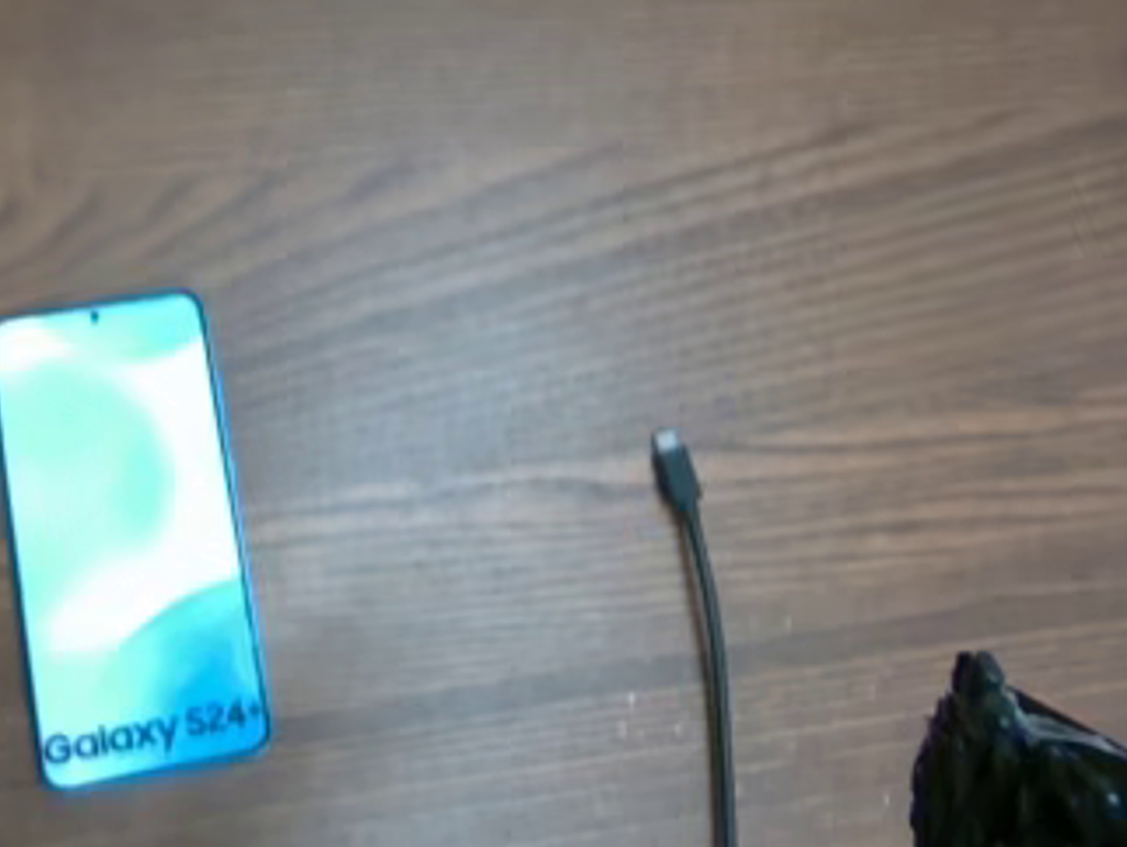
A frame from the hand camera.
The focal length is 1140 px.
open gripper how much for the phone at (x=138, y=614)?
7.5 centimetres.
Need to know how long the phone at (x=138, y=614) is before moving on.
15.6 centimetres.
